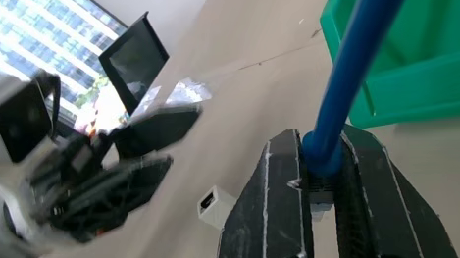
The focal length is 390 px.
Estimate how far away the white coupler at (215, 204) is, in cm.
28.2
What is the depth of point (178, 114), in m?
0.244
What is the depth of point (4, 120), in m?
0.217
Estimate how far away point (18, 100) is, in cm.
22.6
